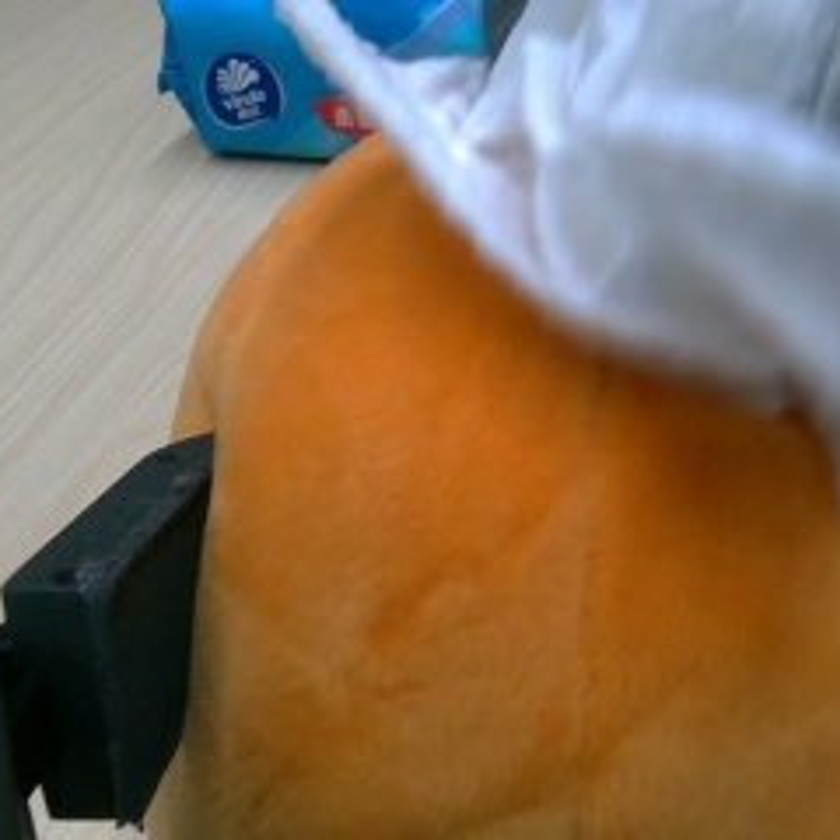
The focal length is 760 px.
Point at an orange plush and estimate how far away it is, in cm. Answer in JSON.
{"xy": [547, 638], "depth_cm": 6.7}
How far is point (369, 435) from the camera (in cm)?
7.2
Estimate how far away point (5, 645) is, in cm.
6.4
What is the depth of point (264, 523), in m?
0.07
